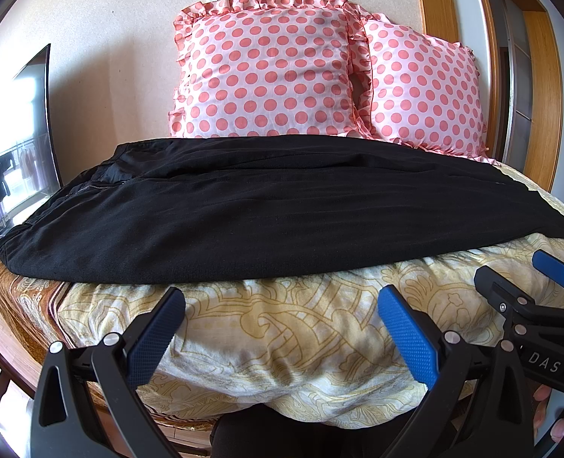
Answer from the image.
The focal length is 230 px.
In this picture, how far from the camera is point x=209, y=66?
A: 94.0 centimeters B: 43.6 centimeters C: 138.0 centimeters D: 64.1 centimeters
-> B: 43.6 centimeters
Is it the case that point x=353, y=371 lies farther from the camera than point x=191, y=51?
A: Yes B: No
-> B: No
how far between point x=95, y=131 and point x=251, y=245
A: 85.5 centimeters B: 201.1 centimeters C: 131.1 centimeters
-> A: 85.5 centimeters
